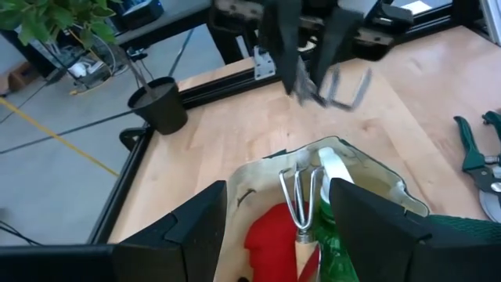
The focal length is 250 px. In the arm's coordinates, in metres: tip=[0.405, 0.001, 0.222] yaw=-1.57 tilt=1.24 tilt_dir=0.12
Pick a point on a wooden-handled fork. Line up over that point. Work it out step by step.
Wooden-handled fork: pixel (298, 193)
Going straight down, the gripper lands: below the image
Error right in the image ≈ -0.003 m
Error up in the image ≈ 0.078 m
Image right, in the arm's axes = (cos(yaw), sin(yaw)) = (cos(-1.57), sin(-1.57)) = (0.001, -1.000)
Image up, in the arm's axes = (-sin(yaw), cos(yaw)) = (1.000, 0.001)
Move = error right × image right + error up × image up = -0.003 × (0.001, -1.000) + 0.078 × (1.000, 0.001) = (0.078, 0.003) m
New position = tip + move = (0.405, 0.001) + (0.078, 0.003) = (0.483, 0.004) m
Length of the move = √(0.078² + 0.003²) = 0.078 m
Lined up before moving (within 0.02 m)? 0.078 ≥ 0.02, so no
